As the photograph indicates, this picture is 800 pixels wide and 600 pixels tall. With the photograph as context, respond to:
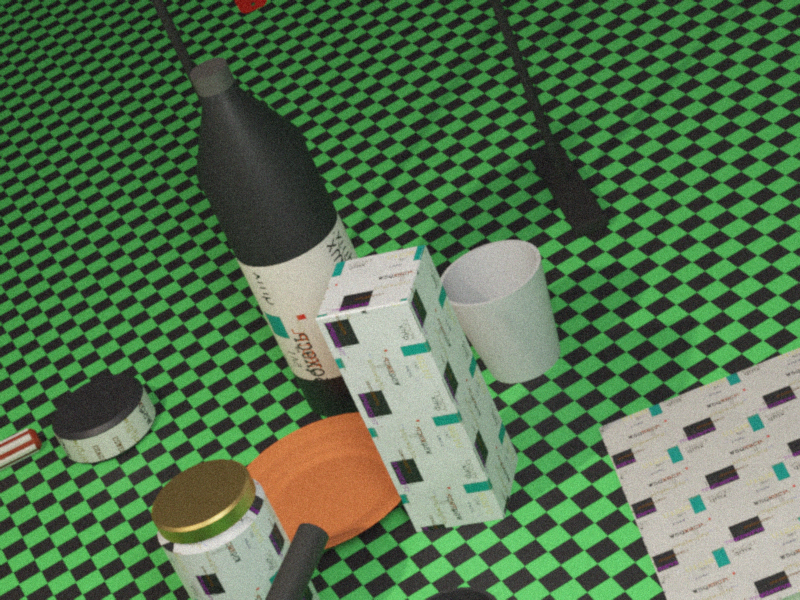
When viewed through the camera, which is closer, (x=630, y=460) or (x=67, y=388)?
(x=630, y=460)

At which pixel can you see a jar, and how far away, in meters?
(221, 532), 1.497 meters

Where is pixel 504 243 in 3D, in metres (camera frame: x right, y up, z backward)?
(0.083, 0.045, -1.747)

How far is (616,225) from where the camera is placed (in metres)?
1.876

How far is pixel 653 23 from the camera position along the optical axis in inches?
84.55

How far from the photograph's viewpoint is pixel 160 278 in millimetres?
2093

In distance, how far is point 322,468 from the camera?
1737 mm

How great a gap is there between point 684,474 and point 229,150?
0.422 meters

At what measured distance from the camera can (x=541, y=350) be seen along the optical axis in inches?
68.00

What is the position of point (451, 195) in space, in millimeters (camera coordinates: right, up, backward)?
(47, 96, -2020)

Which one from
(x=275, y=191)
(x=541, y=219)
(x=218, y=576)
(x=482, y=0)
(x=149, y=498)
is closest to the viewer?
(x=218, y=576)

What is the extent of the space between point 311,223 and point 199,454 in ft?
0.797

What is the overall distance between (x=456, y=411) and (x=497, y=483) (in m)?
0.082

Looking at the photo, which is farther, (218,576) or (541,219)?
(541,219)

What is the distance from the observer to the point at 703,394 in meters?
1.620

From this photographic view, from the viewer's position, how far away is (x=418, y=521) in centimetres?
162.6

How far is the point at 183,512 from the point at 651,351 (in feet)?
1.350

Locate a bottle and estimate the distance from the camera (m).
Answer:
(274,224), 1.691 m

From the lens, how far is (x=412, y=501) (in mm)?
1615
